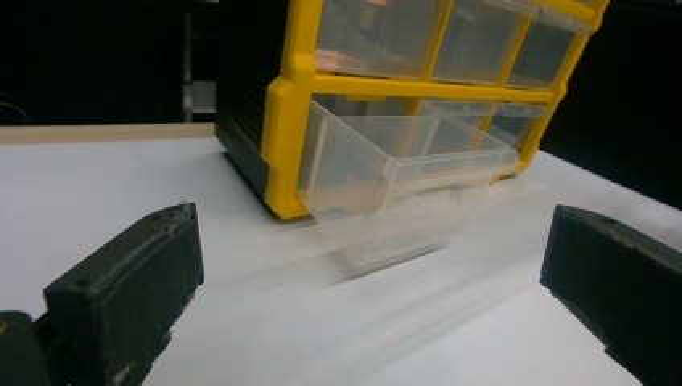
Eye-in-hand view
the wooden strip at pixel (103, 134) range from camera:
359 millimeters
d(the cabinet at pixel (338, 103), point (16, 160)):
275 millimeters
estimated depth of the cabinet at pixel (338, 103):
266 millimeters
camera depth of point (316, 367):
186 millimeters
